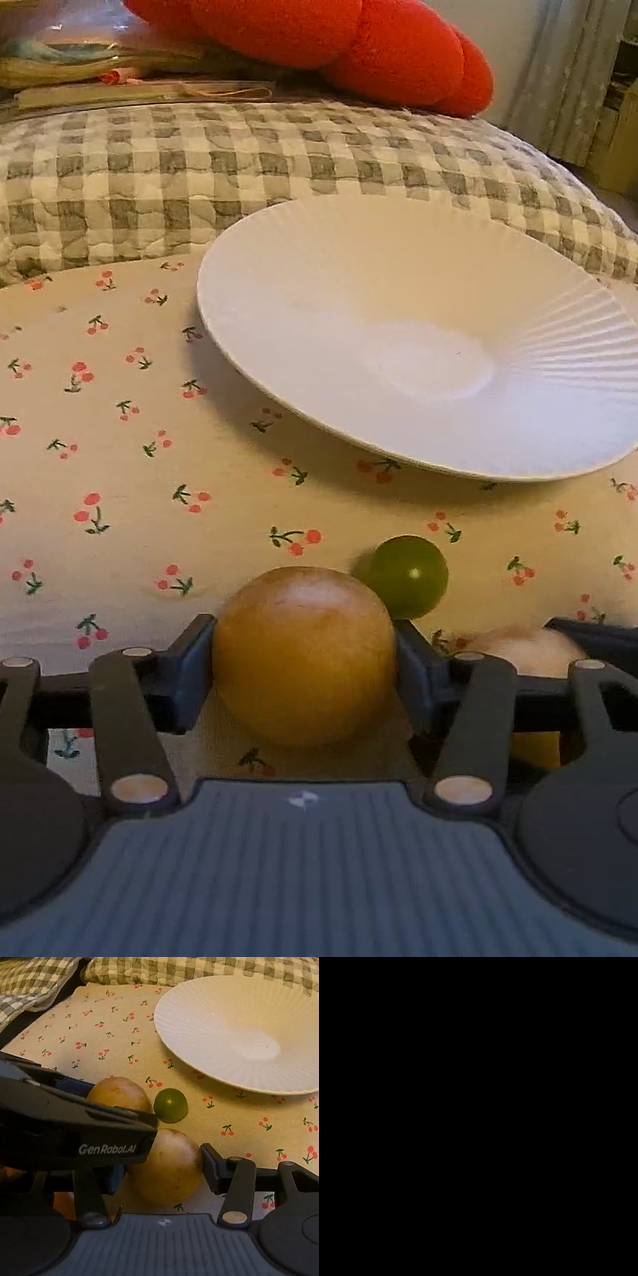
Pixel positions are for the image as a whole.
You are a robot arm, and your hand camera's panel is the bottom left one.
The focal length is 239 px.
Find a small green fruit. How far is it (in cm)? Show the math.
Pixel: (171, 1104)
Edge pixels: (171, 1088), (171, 1123)
Apparent span = 1123 - 1088 = 35 px
Actual span ≈ 2.8 cm
Distance = focal length * actual span / apparent span = 239 * 2.8 / 35 = 19.1 cm
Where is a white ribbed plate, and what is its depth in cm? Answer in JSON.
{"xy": [229, 1013], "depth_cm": 27.5}
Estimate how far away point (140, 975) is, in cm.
36.4
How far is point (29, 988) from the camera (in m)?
0.350
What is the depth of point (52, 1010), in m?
0.348
